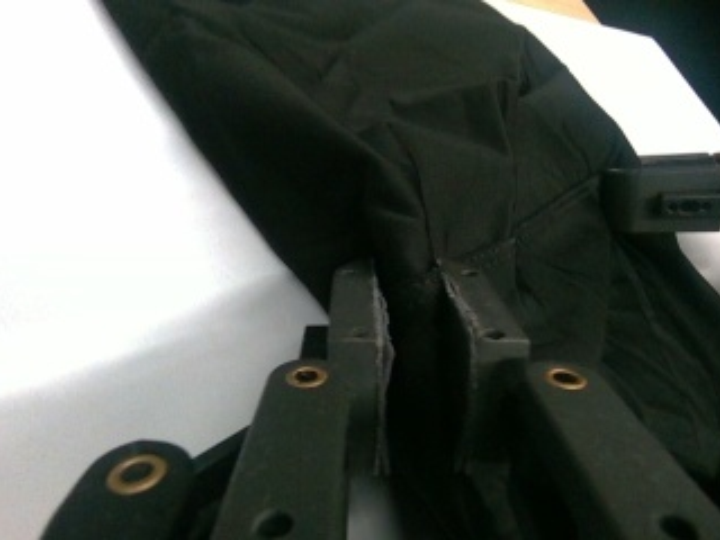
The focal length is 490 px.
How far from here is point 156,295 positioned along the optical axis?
10.2cm

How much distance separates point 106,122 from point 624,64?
334 millimetres

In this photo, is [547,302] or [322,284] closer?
[322,284]

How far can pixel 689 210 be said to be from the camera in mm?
178

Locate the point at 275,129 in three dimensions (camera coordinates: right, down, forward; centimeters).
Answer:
(-1.8, -3.0, 10.6)

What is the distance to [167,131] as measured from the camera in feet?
0.344

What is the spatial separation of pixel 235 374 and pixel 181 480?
0.047 meters

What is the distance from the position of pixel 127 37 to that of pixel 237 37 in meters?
0.026

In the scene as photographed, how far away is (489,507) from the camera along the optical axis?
0.081 meters

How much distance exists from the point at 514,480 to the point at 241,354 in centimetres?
5.8

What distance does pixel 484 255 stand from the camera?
13.6 centimetres

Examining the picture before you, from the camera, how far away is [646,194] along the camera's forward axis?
17.8 centimetres

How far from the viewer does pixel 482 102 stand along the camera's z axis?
0.157 m

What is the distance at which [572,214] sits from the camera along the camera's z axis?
0.586 feet

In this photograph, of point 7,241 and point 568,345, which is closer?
point 7,241

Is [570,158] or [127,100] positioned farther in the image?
[570,158]

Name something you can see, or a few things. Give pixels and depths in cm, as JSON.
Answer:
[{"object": "black cloth", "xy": [426, 136], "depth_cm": 13.2}]

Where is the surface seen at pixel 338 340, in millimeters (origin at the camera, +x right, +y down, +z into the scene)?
(-3, 11, 75)
